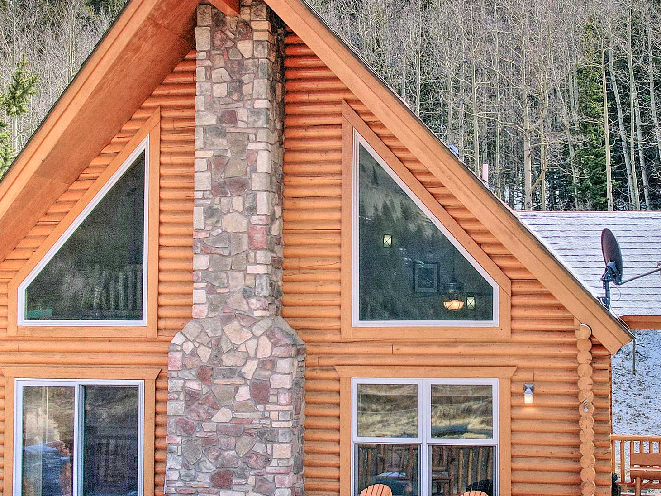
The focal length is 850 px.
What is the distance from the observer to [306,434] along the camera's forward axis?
9.17 meters

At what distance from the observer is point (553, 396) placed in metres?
8.63

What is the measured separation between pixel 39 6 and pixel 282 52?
132 feet

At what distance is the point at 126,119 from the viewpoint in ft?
32.2

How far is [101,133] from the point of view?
9.60 meters

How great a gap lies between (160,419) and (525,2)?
25.3m

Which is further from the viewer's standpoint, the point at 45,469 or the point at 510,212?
the point at 45,469

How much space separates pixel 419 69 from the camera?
31.0 meters

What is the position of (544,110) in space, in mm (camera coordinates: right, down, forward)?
(6987, -4483, 26912)

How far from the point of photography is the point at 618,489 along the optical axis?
35.4 feet

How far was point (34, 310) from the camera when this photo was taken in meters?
9.94

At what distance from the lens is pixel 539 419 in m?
8.63

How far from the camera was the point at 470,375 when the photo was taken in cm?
883

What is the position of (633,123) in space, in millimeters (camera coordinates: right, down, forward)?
(9791, -4023, 26398)

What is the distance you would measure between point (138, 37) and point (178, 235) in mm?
2186

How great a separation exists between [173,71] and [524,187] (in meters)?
19.2

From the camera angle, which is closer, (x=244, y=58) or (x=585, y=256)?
(x=244, y=58)

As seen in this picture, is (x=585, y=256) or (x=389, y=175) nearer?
(x=389, y=175)

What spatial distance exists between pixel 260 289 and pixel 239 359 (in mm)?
749

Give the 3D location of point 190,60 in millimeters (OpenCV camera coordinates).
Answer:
(-1548, -2116, 9769)

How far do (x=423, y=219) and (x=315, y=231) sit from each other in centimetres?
122
